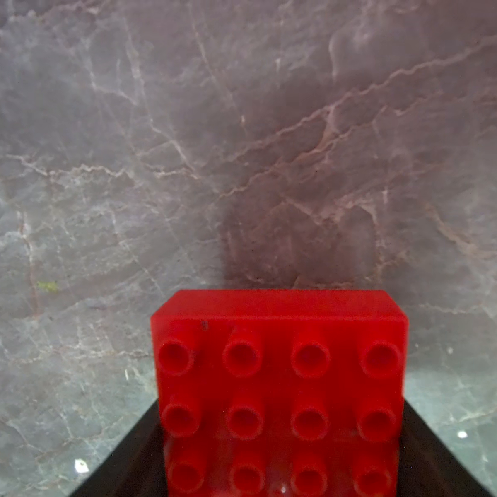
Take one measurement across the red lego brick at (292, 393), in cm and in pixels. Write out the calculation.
True size ~ 6.3 cm
Edges: (159, 393), (402, 393)
Apparent size = 402 - 159 = 243 px
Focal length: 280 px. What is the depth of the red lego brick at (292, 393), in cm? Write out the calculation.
Distance = focal length * true size / apparent size = 280 * 6.3 / 243 = 7.3 cm
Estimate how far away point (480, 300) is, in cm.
10.2
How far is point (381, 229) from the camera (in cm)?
10.0
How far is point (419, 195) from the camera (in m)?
0.097
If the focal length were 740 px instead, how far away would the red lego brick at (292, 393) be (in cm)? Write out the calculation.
Distance = focal length * true size / apparent size = 740 * 6.3 / 243 = 19.2 cm
